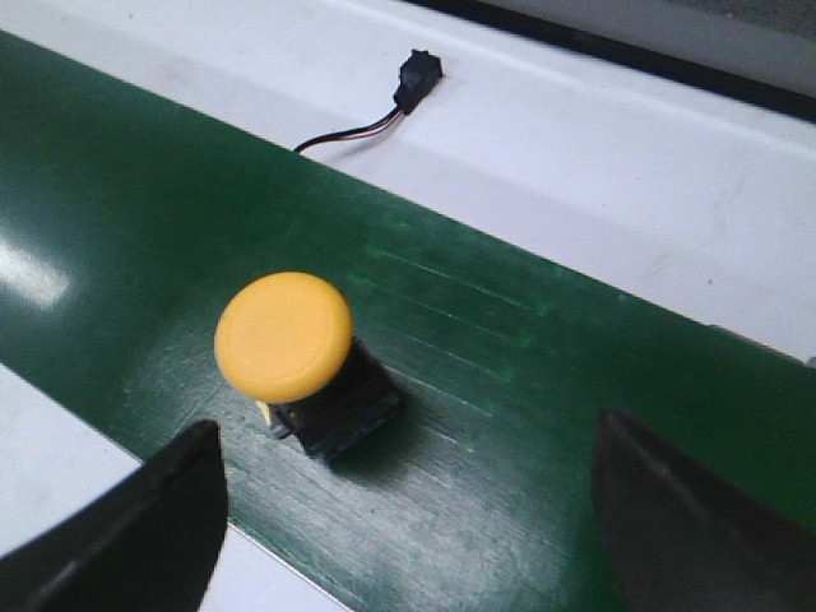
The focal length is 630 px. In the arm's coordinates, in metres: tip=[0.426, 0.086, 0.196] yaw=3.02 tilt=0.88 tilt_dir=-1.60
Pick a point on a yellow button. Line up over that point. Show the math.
Yellow button: at (284, 332)
Going straight down, the gripper lands at: (455, 547)
Gap right in the picture ≈ -0.040 m
Gap up in the picture ≈ 0.046 m
Picture right, in the arm's axes = (cos(yaw), sin(yaw)) = (cos(3.02), sin(3.02)) = (-0.993, 0.121)
Picture up, in the arm's axes = (-sin(yaw), cos(yaw)) = (-0.121, -0.993)
Move = gap right × picture right + gap up × picture up = -0.040 × (-0.993, 0.121) + 0.046 × (-0.121, -0.993) = (0.034, -0.051) m
Target = tip + move = (0.426, 0.086) + (0.034, -0.051) = (0.460, 0.035) m
Distance to move = √(0.034² + (-0.051)²) = 0.061 m
Lined up before the move (within 0.02 m)? 0.061 ≥ 0.02, so no
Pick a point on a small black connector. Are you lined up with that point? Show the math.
Small black connector: at (421, 73)
Going straight down, the gripper lands at: (455, 547)
Gap right in the picture ≈ -0.009 m
Gap up in the picture ≈ 0.276 m
Picture right, in the arm's axes = (cos(yaw), sin(yaw)) = (cos(3.02), sin(3.02)) = (-0.993, 0.121)
Picture up, in the arm's axes = (-sin(yaw), cos(yaw)) = (-0.121, -0.993)
Move = gap right × picture right + gap up × picture up = -0.009 × (-0.993, 0.121) + 0.276 × (-0.121, -0.993) = (-0.024, -0.275) m
Target = tip + move = (0.426, 0.086) + (-0.024, -0.275) = (0.402, -0.189) m
Distance to move = √((-0.024)² + (-0.275)²) = 0.276 m
Lined up (within 0.02 m)? 0.276 ≥ 0.02, so no
